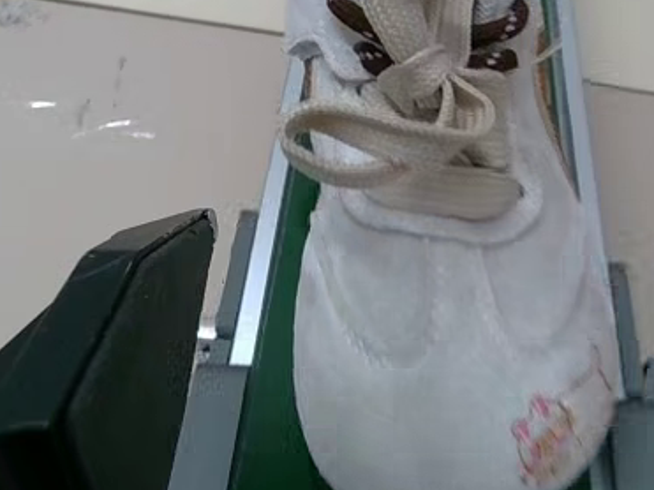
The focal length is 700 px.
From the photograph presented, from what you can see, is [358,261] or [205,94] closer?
[358,261]

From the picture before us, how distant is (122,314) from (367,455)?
7.3cm

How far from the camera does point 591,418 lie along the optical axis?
13.0 cm

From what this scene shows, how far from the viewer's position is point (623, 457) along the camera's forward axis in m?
0.147

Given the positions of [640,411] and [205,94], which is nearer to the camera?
[640,411]

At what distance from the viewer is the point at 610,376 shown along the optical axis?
0.461 ft

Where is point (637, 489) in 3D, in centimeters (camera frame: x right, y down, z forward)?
(6.5, 5.2, 14.3)

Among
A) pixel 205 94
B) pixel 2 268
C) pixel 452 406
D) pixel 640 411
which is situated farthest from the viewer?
pixel 205 94

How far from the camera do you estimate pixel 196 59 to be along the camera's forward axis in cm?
31.7

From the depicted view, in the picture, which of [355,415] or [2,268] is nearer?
[355,415]

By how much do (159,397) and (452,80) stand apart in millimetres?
79

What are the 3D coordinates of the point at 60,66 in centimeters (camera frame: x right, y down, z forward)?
(-11.8, -8.0, 31.6)

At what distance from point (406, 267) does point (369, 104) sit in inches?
1.26

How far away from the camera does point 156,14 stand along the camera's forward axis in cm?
33.2

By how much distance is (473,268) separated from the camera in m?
0.132

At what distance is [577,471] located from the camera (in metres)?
0.130

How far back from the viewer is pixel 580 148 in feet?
0.648

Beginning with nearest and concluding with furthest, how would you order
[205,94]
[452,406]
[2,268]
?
1. [452,406]
2. [2,268]
3. [205,94]

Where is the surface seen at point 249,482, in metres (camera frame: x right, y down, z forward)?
(-0.016, 0.050, 0.152)

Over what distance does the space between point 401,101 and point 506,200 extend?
0.094 feet

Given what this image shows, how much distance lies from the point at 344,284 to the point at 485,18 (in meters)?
0.060

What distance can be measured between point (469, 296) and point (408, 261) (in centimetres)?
1.3

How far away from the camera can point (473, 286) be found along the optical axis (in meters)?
0.131
